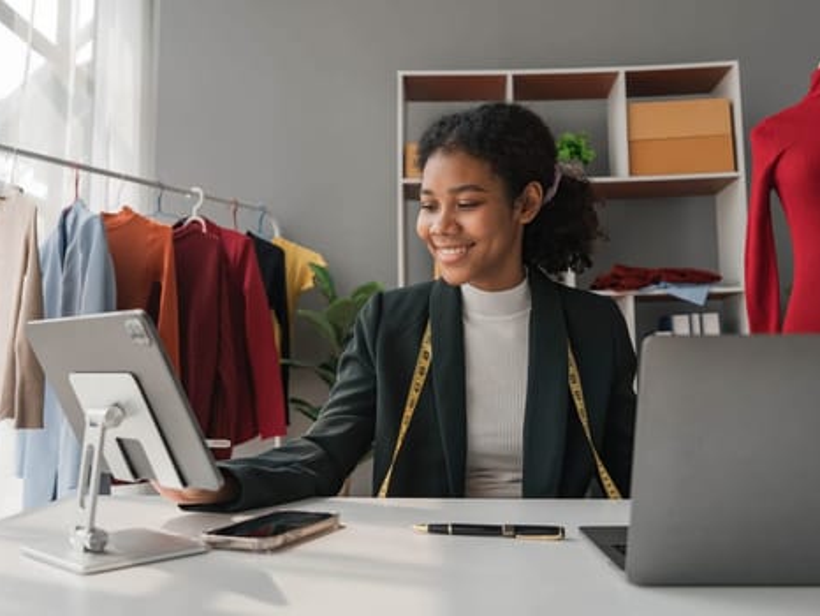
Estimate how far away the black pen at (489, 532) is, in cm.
87.7
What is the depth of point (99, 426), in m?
0.86
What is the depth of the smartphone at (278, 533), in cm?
86.6
